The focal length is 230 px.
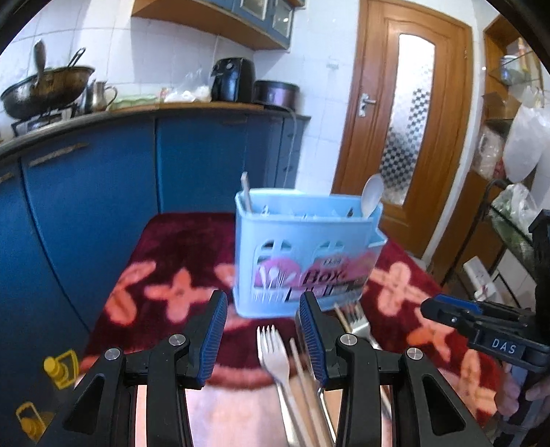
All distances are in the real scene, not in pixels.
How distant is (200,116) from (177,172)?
0.199 meters

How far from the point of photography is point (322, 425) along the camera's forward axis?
0.466 ft

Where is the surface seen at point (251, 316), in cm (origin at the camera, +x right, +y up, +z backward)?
(-2.9, -11.6, -26.5)

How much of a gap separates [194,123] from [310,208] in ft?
1.845

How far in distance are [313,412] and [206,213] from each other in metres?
0.439

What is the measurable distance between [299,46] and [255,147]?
1.032m

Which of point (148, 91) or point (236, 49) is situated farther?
point (236, 49)

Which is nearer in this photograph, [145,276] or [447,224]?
[145,276]

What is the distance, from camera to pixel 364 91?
4.152ft

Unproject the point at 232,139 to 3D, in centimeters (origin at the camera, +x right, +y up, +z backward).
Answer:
(-16.8, 34.2, -85.7)

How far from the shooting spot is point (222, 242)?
40.4cm

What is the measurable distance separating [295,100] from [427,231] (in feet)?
4.352

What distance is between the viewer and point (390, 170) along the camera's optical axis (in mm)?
1424

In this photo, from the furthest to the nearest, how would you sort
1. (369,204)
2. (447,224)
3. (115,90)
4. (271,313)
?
1. (447,224)
2. (115,90)
3. (369,204)
4. (271,313)

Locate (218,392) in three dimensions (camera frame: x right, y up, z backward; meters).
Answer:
(-0.052, -0.158, -0.163)

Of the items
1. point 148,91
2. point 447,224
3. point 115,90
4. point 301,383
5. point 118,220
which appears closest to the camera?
point 301,383

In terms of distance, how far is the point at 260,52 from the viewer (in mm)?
1423

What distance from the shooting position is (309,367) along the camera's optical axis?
199mm

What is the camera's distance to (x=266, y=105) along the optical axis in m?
1.306

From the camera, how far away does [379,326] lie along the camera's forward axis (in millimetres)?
262

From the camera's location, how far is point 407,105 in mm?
1180

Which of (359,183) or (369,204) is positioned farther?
(359,183)

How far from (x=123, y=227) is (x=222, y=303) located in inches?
22.70
